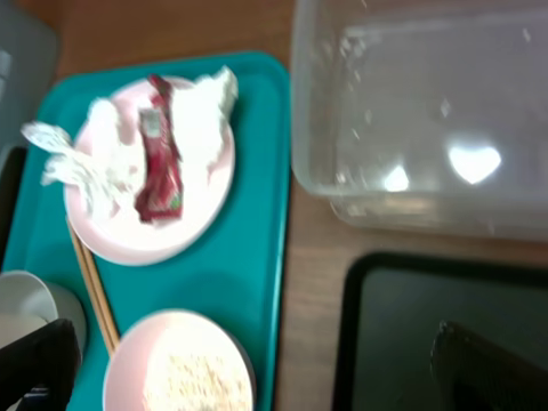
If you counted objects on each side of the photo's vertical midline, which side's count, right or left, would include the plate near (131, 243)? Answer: left
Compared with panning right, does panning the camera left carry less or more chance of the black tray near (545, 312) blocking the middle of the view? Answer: less
